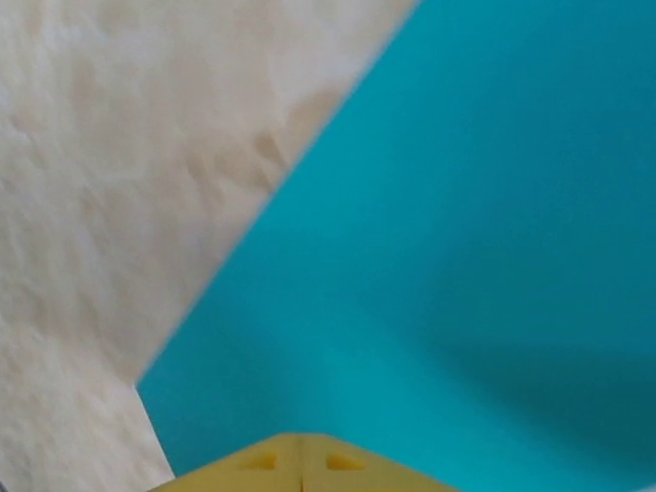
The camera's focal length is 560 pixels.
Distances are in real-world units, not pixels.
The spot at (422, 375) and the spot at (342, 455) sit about 5.3 cm from each other.
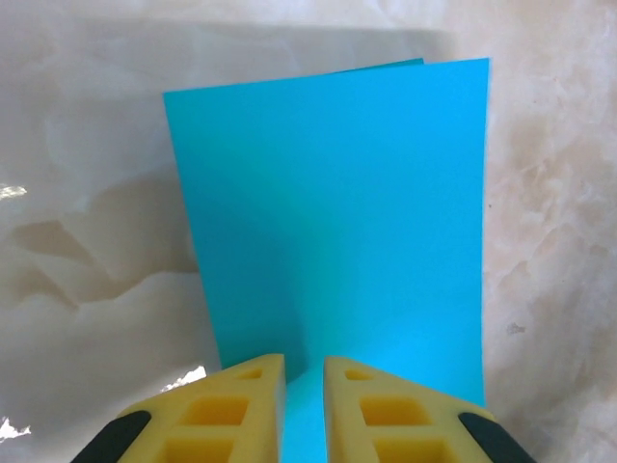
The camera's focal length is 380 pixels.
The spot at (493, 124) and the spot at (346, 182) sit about 8.4 cm from each other.
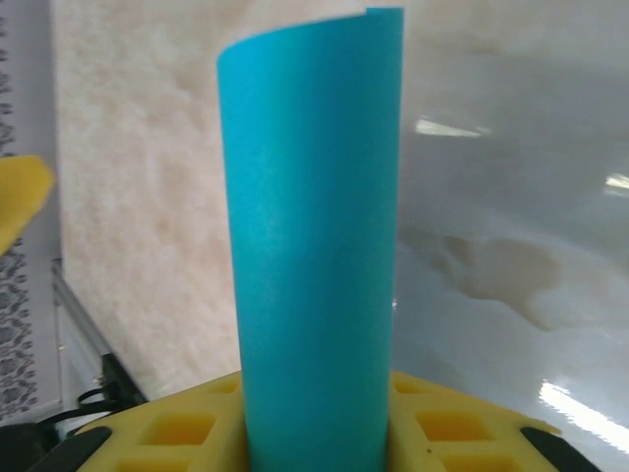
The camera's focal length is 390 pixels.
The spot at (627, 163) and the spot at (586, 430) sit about 8.6 cm from each other.
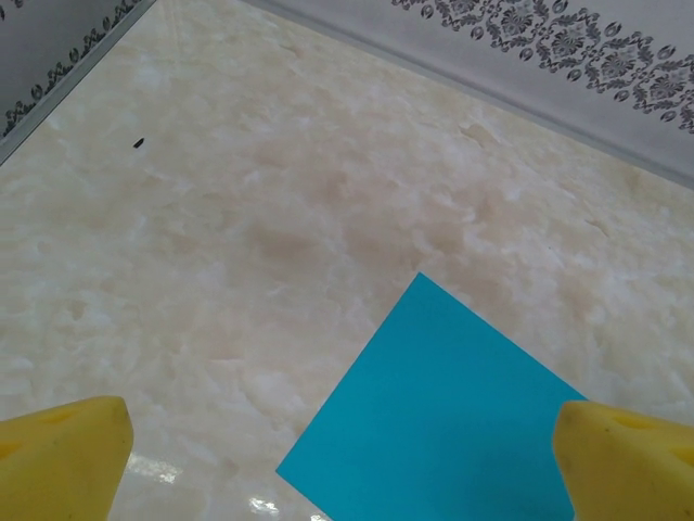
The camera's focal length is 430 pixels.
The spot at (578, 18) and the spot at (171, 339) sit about 48.9 cm from each other.
